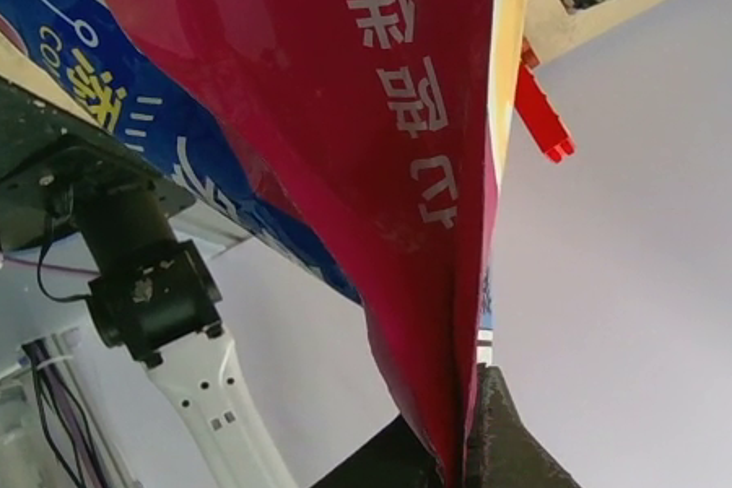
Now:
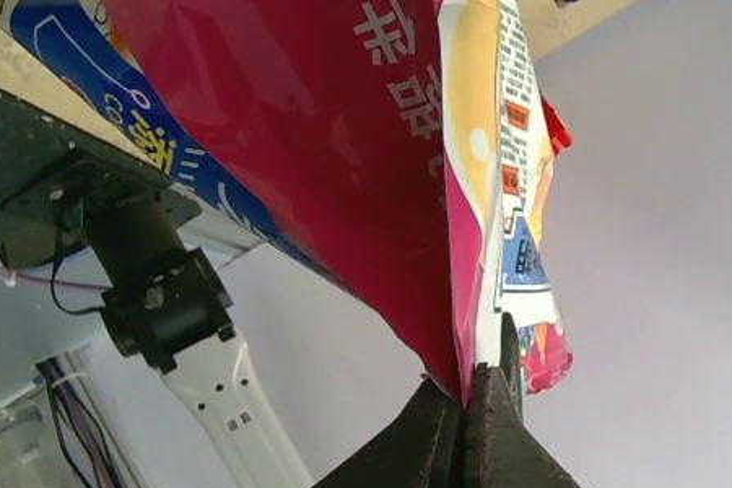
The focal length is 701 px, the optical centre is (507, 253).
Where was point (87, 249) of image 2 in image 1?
[76, 235]
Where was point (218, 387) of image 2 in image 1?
[203, 385]
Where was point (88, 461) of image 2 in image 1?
[70, 444]
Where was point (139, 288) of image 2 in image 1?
[127, 279]
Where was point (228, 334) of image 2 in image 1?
[216, 331]
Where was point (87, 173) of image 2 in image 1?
[79, 159]
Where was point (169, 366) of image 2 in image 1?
[155, 362]
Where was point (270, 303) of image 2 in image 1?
[260, 298]
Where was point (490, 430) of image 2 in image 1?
on the gripper
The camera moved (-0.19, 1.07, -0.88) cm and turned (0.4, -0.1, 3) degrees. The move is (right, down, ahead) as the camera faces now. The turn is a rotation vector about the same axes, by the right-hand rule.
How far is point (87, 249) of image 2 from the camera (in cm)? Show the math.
Same point in image 1: (76, 235)
Lens distortion: small
Corrected for the turn = (76, 235) rotated by (-0.4, 0.1, -3) degrees = (77, 262)
Shift in y = 262 - 249 = 13 px
Pixels from centre = 262 - 253 = 9 px
Depth = (focal length × move down - pixels from centre × move ahead) / shift = (701 × 1.07 - 9 × (-0.88)) / 13 = (750.07 - (-7.92)) / 13 = 757.99 / 13 = 58.3 cm
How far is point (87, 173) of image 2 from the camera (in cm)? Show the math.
Same point in image 1: (79, 159)
Lens distortion: small
Corrected for the turn = (79, 159) rotated by (-0.4, 0.1, -3) degrees = (77, 187)
Shift in y = 187 - 173 = 14 px
Pixels from centre = 187 - 253 = -66 px
Depth = (focal length × move down - pixels from centre × move ahead) / shift = (701 × 1.07 - (-66) × (-0.88)) / 14 = (750.07 - 58.08) / 14 = 691.99 / 14 = 49.4 cm
